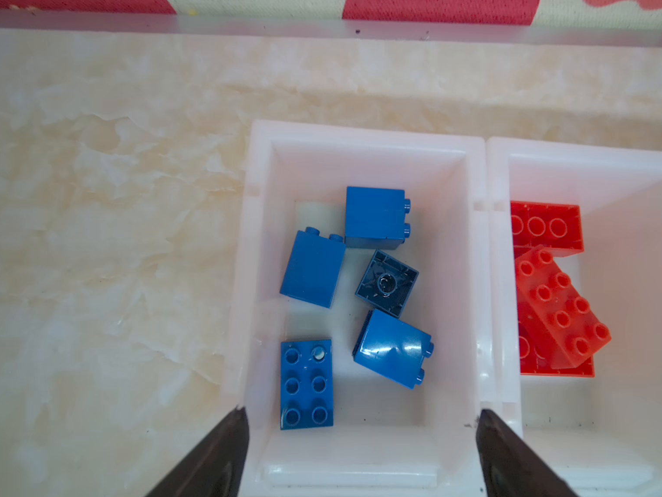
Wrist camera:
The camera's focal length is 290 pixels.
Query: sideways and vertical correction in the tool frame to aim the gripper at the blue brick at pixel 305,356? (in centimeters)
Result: left 3.5, then down 4.5
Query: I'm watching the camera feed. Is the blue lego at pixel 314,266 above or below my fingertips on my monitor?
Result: above
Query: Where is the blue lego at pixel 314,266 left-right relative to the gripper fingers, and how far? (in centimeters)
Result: left 3.0
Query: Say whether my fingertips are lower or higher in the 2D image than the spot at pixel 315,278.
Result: lower
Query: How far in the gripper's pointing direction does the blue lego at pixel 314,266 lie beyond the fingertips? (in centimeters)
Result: 9.5
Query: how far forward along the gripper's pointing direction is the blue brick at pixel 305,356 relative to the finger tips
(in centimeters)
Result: 7.2
